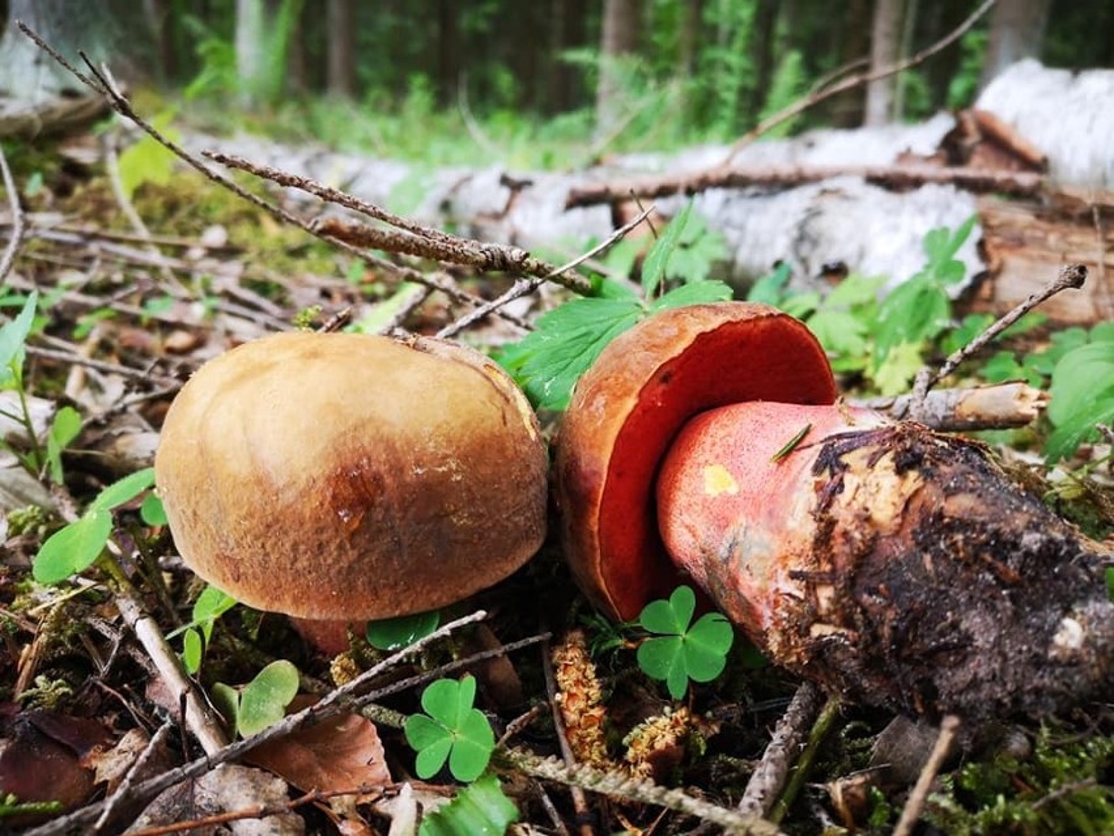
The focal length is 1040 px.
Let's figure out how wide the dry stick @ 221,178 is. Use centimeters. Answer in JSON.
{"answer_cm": 0.4}
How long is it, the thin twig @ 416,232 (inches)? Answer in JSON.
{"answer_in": 4.7}
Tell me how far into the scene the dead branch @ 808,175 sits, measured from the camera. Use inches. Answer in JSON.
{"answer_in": 22.3}
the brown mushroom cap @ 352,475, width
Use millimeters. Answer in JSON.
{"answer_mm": 97}
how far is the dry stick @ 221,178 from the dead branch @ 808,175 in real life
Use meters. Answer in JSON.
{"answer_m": 0.344}
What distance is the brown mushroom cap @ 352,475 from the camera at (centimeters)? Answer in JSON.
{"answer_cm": 25.4}
